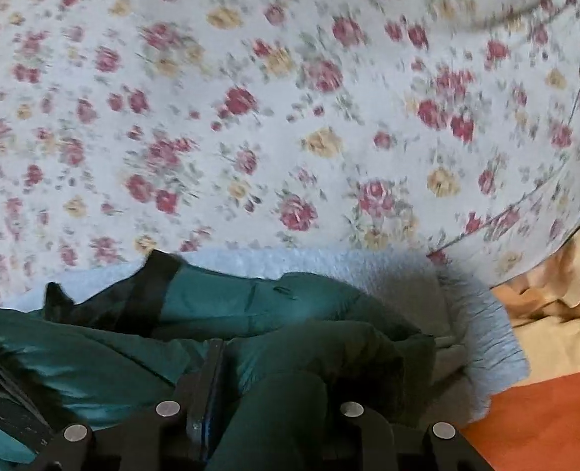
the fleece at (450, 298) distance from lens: 20.9 cm
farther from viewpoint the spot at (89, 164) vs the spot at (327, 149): the spot at (89, 164)
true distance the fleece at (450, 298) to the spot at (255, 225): 16.7 cm
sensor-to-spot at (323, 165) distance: 23.7 cm
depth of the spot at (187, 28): 21.1 cm
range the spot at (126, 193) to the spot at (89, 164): 6.1 cm
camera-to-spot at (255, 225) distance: 25.6 cm
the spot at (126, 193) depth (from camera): 27.1 cm
